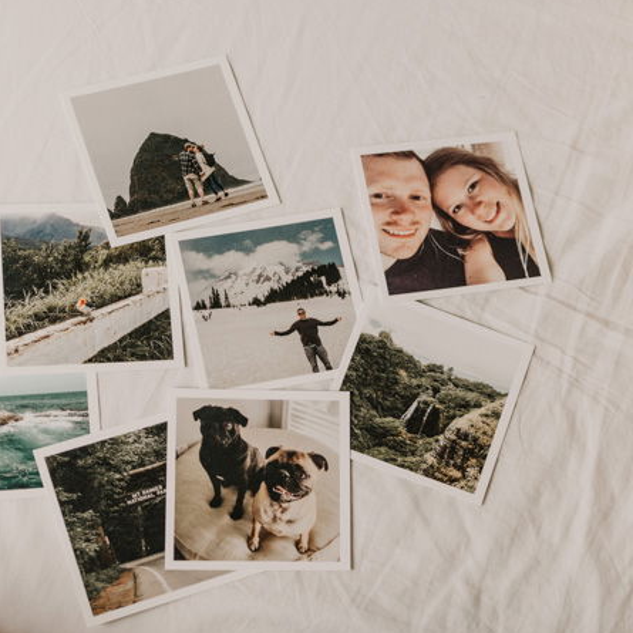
The depth of the printed photo at (169, 150) is ninety-seven centimetres.
In this image, the depth of the spot at pixel (152, 427) is roughly ninety-four centimetres.
The estimated distance from the photo of green mountain ridge at (78, 288) to the printed photo at (169, 150) is twelve centimetres.
The photo of selfie couple at (451, 216) lies at roughly ninety-seven centimetres from the camera.
